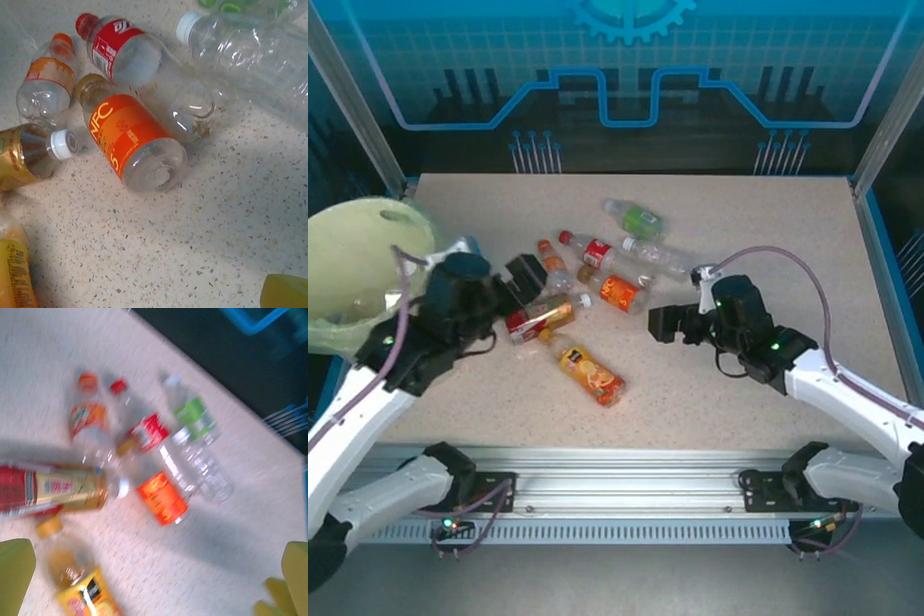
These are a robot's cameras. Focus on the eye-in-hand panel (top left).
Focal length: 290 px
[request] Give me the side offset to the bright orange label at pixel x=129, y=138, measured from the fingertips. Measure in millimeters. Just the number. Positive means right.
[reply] 12
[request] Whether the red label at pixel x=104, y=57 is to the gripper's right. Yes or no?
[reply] no
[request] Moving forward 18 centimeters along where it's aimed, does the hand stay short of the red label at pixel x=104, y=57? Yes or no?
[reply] yes
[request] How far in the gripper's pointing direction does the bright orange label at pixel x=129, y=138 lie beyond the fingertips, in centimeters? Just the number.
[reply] 15.6
